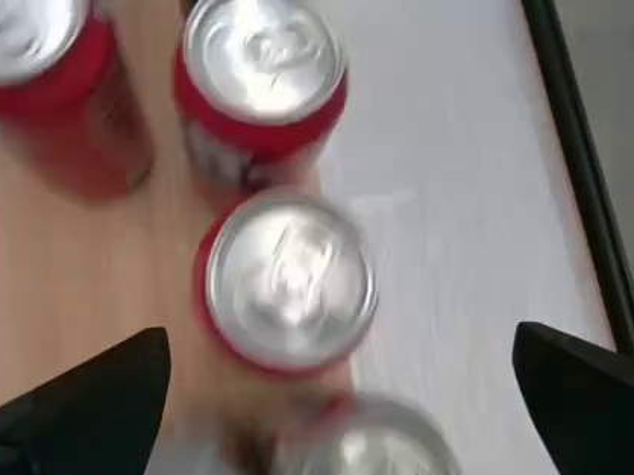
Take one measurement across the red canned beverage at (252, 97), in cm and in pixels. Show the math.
True size ≈ 6.0 cm
Opposite edges: (176, 97), (346, 97)
Size in the image = 346 - 176 = 170 px
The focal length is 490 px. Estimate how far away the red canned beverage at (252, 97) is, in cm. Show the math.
Depth = focal length * true size / size in the image = 490 * 6.0 / 170 = 17.3 cm
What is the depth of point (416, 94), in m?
0.469
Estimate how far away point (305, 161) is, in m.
0.185
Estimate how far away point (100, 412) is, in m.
0.078
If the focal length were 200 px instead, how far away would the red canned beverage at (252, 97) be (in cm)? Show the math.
Depth = focal length * true size / size in the image = 200 * 6.0 / 170 = 7.1 cm
